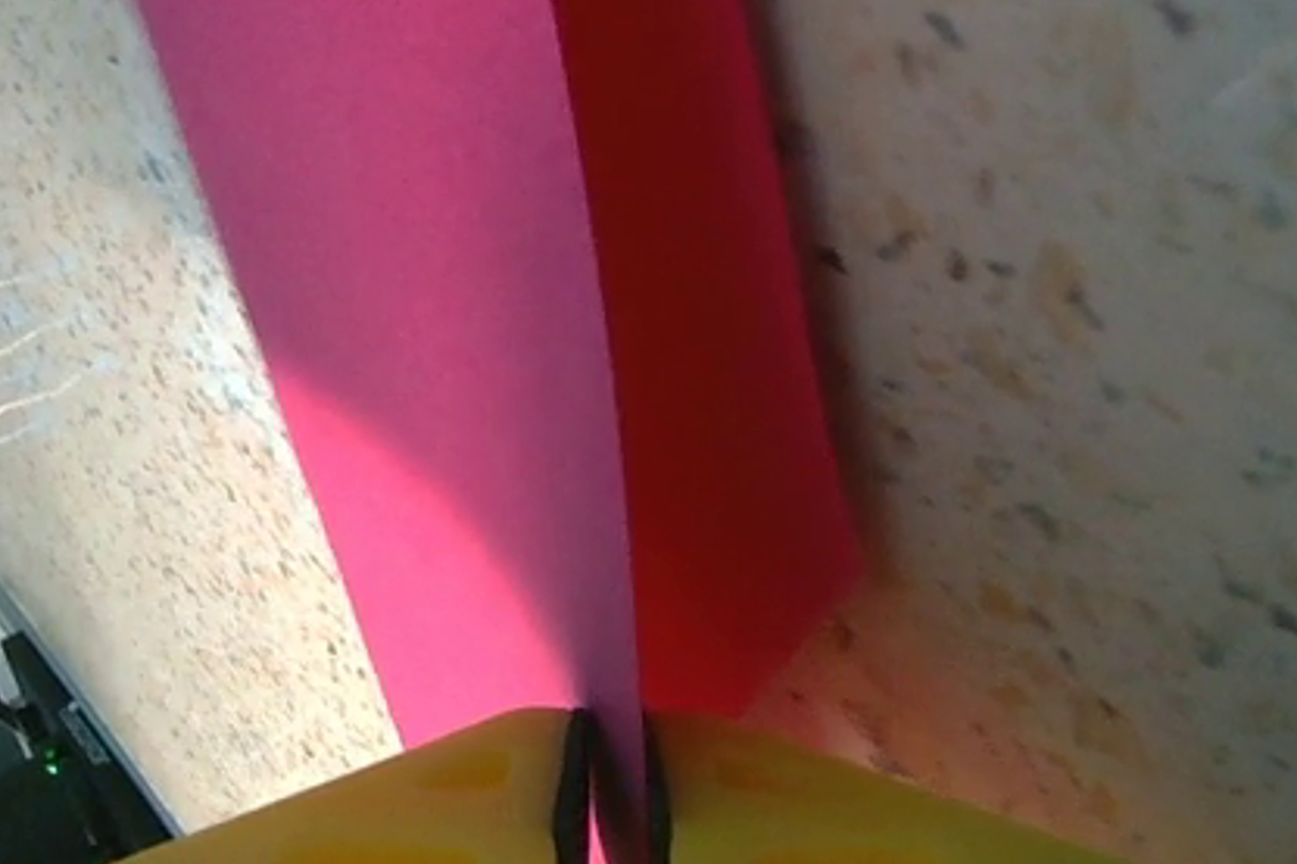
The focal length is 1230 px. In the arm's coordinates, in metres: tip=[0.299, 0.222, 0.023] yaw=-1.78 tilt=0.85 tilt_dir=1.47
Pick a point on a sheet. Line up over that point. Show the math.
Sheet: pixel (369, 176)
Where the gripper would land: (608, 765)
Offset right in the picture ~ -0.045 m
Offset up in the picture ~ 0.031 m
Picture right, in the arm's axes = (cos(yaw), sin(yaw)) = (cos(-1.78), sin(-1.78)) = (-0.208, -0.978)
Picture up, in the arm's axes = (-sin(yaw), cos(yaw)) = (0.978, -0.208)
Move = offset right * picture right + offset up * picture up = -0.045 * (-0.208, -0.978) + 0.031 * (0.978, -0.208) = (0.040, 0.038) m
Goal = tip + move = (0.299, 0.222) + (0.040, 0.038) = (0.339, 0.260) m
Distance to move = sqrt(0.040**2 + 0.038**2) = 0.055 m
Lined up before the move (within 0.02 m)? 0.055 >= 0.02, so no
